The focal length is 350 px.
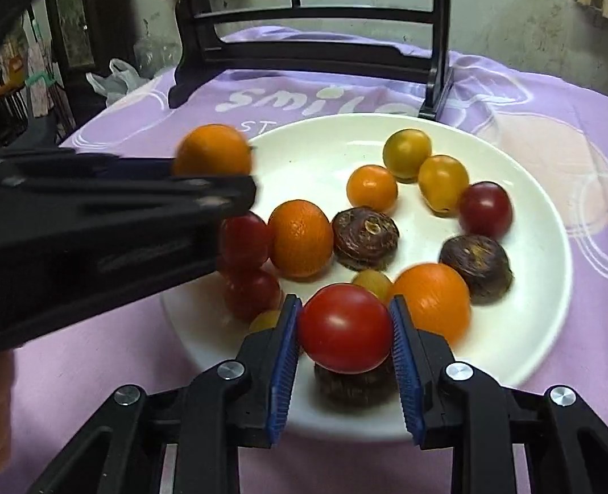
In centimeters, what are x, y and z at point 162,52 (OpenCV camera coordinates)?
(-63.6, -80.8, 125.3)

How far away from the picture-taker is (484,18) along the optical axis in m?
0.69

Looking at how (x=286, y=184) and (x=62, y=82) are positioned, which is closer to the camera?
(x=286, y=184)

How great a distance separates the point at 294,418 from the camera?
13.4 centimetres

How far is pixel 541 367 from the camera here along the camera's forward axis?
0.15 m

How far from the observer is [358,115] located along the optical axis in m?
0.29

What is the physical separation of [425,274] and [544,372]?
0.314ft

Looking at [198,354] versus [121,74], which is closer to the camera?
[198,354]

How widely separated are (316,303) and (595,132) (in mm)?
362

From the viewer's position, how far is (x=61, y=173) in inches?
4.61

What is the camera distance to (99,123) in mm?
417

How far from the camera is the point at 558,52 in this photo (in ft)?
2.12

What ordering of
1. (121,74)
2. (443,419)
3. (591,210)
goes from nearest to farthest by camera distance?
(443,419)
(591,210)
(121,74)

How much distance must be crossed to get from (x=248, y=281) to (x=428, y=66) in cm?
29.9

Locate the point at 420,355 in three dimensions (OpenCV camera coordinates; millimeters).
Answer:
(30, 30, 87)

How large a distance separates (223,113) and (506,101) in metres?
0.33

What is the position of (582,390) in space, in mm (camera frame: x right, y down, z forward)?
(150, 85, 137)

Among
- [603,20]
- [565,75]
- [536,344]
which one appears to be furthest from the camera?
[565,75]

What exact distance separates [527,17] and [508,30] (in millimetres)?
70

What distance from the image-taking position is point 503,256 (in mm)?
173

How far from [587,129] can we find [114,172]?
1.353 feet

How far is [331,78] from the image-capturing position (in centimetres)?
40.7

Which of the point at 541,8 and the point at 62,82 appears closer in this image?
the point at 541,8
